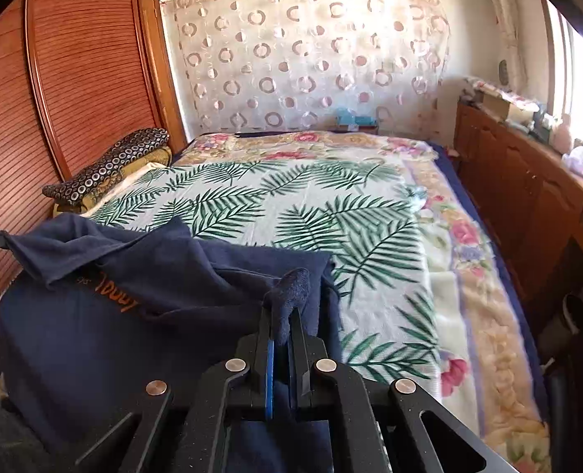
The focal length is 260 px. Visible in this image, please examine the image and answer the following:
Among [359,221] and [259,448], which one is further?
[359,221]

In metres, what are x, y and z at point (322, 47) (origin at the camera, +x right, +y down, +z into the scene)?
(0.250, -1.412, 1.524)

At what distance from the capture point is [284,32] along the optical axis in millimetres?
1484

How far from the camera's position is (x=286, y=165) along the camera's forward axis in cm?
39.8

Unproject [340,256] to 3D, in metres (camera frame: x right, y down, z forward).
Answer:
(0.045, 0.018, 0.234)

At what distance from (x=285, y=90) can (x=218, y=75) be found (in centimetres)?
60.1

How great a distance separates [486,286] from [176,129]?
245.8 cm

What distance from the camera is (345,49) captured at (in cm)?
149.5

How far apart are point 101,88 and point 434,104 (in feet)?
6.926

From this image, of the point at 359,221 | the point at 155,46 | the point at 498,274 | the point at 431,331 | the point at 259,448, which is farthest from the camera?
the point at 155,46

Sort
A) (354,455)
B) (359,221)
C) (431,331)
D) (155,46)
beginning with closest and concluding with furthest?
(354,455), (431,331), (359,221), (155,46)

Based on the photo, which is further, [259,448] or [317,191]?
[317,191]

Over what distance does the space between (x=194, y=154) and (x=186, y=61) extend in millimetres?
1260

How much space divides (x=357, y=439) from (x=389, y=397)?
2.3cm

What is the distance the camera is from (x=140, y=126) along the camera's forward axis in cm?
109.1

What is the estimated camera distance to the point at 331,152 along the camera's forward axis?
3.765ft

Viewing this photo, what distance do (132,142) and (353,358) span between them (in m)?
0.594

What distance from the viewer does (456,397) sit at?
29.4 cm

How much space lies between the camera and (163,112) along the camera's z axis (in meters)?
1.230

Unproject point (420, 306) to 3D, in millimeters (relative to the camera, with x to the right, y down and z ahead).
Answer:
(103, 54, 180)

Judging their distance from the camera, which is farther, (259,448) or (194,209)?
(194,209)

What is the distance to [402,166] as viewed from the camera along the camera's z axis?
1.002 metres

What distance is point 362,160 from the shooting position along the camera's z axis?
3.495ft
